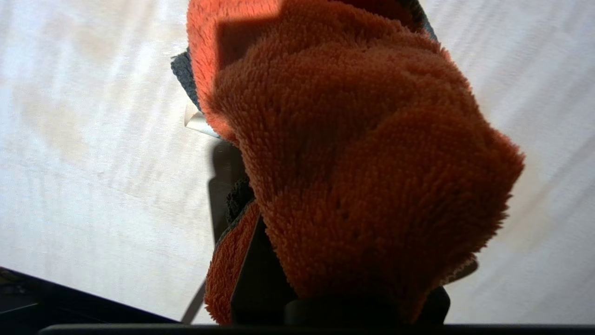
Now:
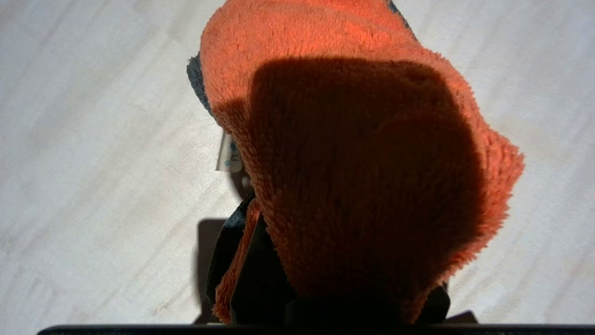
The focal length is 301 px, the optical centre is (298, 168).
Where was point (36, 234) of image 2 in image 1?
out of view
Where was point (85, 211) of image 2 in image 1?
out of view
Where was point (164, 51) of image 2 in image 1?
out of view
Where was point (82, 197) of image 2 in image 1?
out of view
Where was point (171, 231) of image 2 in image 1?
out of view
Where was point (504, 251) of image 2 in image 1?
out of view
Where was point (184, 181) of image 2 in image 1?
out of view
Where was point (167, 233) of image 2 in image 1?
out of view
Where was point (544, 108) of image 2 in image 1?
out of view
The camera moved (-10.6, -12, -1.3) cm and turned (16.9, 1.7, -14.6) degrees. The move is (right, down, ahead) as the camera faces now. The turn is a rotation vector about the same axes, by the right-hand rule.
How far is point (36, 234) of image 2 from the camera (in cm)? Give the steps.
In image 1: out of view, so can't triangulate
Depth by eye ~ 14.5 cm
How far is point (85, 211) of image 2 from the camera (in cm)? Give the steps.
In image 1: out of view, so can't triangulate
Depth by eye ~ 14.3 cm
